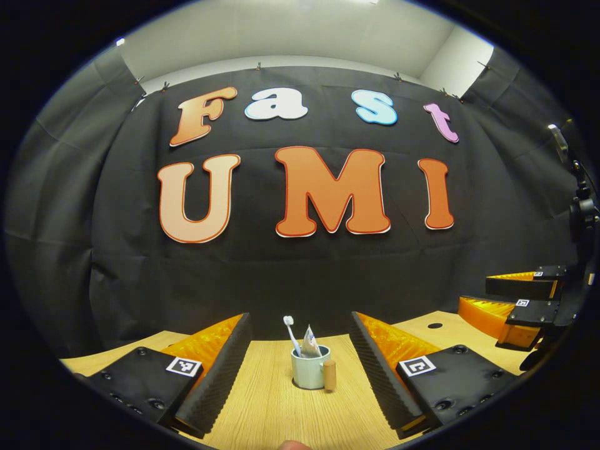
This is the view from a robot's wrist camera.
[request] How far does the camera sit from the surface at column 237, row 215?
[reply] 582 mm
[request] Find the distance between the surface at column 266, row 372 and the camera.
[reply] 392 mm
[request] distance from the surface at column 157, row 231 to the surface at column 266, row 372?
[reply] 617 mm
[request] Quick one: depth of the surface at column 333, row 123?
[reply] 649 mm
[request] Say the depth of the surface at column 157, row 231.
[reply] 570 mm
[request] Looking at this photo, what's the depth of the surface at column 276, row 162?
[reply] 612 mm
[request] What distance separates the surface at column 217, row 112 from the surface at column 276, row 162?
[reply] 396 mm
